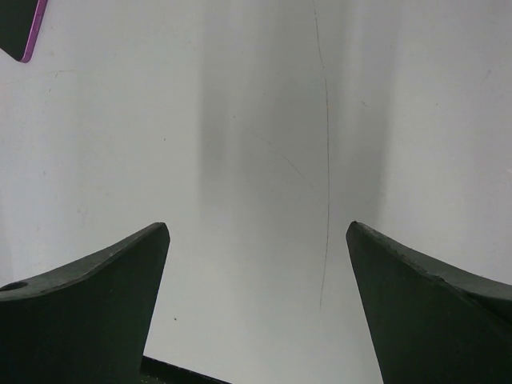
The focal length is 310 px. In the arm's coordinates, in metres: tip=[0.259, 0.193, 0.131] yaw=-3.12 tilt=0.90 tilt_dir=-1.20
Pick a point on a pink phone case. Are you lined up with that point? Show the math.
Pink phone case: at (30, 39)
Going straight down, the gripper lands at: (315, 206)
Gap right in the picture ≈ -0.319 m
Gap up in the picture ≈ 0.179 m
Picture right, in the arm's axes = (cos(yaw), sin(yaw)) = (cos(-3.12), sin(-3.12)) = (-1.000, -0.022)
Picture up, in the arm's axes = (-sin(yaw), cos(yaw)) = (0.022, -1.000)
Move = gap right × picture right + gap up × picture up = -0.319 × (-1.000, -0.022) + 0.179 × (0.022, -1.000) = (0.323, -0.172) m
Goal = tip + move = (0.259, 0.193) + (0.323, -0.172) = (0.582, 0.021) m
Distance to move = √(0.323² + (-0.172)²) = 0.366 m
Lined up (within 0.02 m)? 0.366 ≥ 0.02, so no
